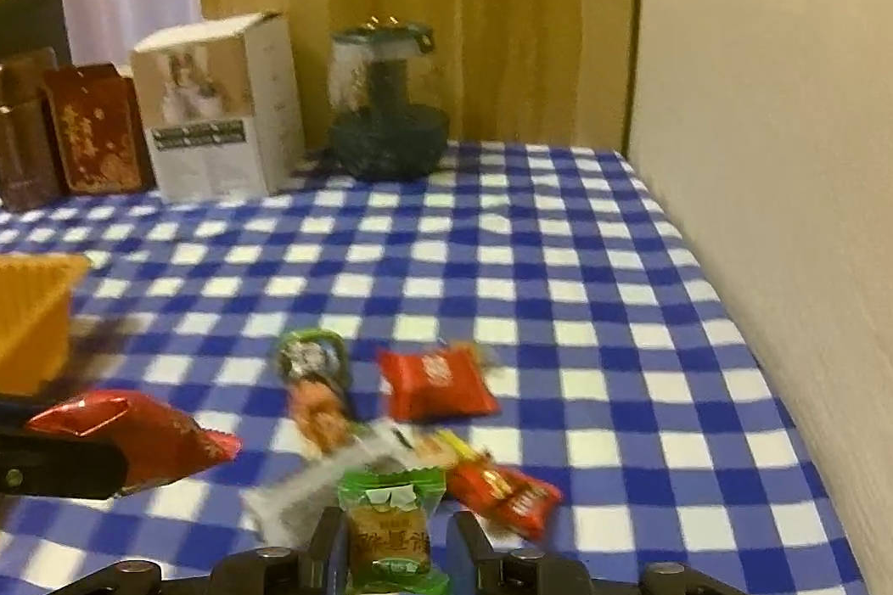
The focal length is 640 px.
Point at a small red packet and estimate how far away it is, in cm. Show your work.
Position in the image: (429, 385)
Edges: (434, 348), (441, 417)
Span in the image = √((441 - 434)² + (417 - 348)²) = 69 px
Real span ≈ 4.0 cm
Depth = focal length · real span / span in the image = 640 · 4.0 / 69 = 37.1 cm
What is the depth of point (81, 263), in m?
0.431
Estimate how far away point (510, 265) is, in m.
0.509
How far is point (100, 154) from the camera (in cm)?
66.9
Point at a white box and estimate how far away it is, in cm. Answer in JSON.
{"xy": [217, 94], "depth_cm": 57.9}
